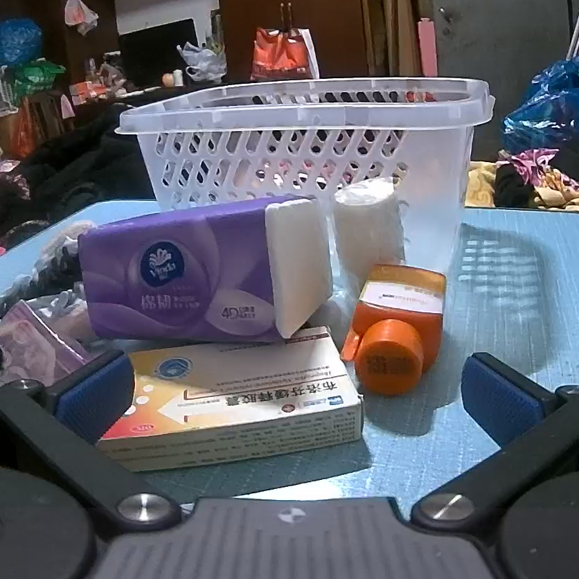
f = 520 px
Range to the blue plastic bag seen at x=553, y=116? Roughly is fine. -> 152 cm
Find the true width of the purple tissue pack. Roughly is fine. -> 7 cm
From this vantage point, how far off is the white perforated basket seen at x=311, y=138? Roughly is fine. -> 34 cm
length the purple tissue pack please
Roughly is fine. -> 14 cm
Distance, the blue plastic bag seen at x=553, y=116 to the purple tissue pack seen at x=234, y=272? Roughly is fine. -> 159 cm
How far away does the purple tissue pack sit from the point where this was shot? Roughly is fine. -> 25 cm
